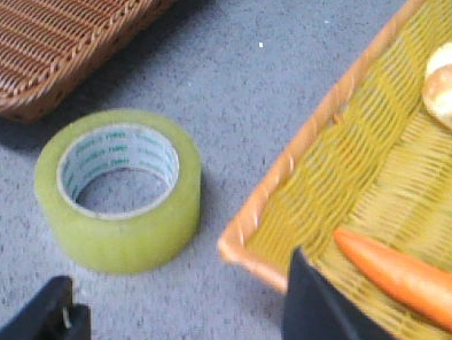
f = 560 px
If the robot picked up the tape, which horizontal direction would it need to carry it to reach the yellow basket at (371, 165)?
right

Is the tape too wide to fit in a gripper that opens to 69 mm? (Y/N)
Y

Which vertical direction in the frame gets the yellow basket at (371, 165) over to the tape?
down

